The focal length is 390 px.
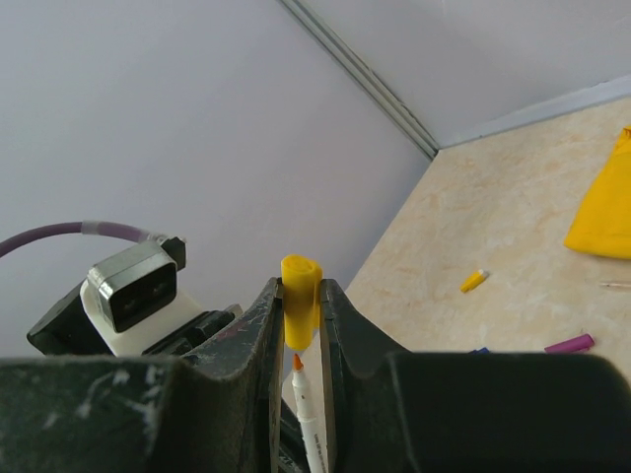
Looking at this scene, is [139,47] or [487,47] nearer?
[487,47]

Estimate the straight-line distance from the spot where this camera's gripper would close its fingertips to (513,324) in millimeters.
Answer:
378

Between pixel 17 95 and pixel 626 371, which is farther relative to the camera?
pixel 17 95

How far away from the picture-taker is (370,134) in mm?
894

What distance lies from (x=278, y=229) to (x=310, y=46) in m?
0.41

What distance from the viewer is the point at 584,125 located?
1.850 ft

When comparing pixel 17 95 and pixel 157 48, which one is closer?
pixel 17 95

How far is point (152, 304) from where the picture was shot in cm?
23.1

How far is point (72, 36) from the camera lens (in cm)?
67.0

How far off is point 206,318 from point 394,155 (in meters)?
0.77

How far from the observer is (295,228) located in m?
0.83

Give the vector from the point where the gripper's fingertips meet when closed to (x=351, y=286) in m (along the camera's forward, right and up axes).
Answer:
(0.650, 0.078, -0.076)

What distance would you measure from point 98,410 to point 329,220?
828 mm

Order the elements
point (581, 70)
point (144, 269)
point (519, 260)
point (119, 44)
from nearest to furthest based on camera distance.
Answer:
point (144, 269)
point (519, 260)
point (581, 70)
point (119, 44)

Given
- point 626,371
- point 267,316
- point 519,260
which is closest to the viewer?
point 267,316

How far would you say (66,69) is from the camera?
26.25 inches

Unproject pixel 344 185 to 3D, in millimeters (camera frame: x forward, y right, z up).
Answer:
(869, 66, 121)

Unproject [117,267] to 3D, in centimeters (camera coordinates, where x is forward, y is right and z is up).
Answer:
(20.8, -10.7, -1.5)

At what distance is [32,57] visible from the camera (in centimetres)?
64.8

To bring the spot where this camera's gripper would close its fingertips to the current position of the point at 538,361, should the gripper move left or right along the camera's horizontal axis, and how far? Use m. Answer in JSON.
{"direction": "right", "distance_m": 0.024}

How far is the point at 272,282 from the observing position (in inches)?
5.64

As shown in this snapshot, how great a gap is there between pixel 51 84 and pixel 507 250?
0.78 m

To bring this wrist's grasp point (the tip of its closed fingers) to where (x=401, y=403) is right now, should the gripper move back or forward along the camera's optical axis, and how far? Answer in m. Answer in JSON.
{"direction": "back", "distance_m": 0.116}

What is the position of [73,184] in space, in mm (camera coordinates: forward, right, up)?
(672, -425, 96)

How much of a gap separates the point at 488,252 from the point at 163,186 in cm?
57.6

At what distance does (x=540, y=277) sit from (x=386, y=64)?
576 millimetres

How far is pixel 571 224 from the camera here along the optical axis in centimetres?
46.6
